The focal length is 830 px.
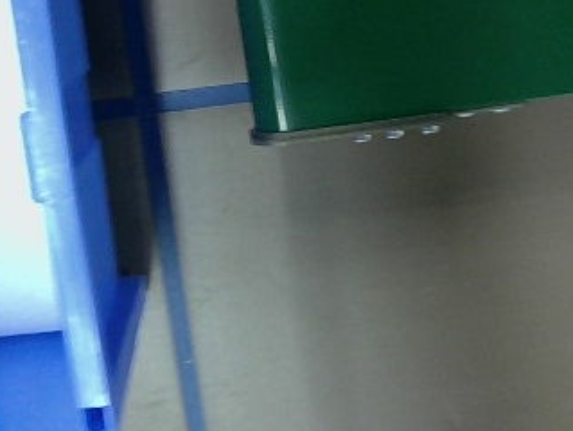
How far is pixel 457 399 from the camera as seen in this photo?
455 millimetres

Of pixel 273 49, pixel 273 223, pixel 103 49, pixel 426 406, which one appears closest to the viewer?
pixel 273 49

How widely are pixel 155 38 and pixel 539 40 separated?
17.4cm

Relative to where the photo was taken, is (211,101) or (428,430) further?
(428,430)

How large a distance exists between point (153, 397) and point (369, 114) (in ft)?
0.657

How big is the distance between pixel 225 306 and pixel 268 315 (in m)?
0.023

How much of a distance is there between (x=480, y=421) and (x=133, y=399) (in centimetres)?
18.7

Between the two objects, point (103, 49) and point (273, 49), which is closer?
point (273, 49)

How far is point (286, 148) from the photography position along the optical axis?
411 millimetres

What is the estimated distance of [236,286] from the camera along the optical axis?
0.429 meters

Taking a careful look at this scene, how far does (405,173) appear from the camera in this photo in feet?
1.377

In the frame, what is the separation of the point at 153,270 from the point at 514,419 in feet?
0.694

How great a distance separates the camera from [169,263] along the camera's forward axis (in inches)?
16.64

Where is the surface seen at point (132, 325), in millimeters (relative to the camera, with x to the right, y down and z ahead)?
(-67, 48, 361)

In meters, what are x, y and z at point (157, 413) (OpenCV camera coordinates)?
(-0.068, 0.105, 0.444)

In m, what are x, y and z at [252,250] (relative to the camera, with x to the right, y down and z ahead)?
(-0.017, 0.018, 0.425)

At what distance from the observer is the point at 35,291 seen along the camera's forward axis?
0.393m

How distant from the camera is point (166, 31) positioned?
39.0 cm

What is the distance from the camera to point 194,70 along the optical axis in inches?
15.61

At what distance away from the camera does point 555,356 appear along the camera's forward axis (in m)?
0.453

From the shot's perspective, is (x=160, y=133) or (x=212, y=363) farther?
(x=212, y=363)

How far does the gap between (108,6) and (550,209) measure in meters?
0.243

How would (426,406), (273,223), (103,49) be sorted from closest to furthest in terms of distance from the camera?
1. (103,49)
2. (273,223)
3. (426,406)
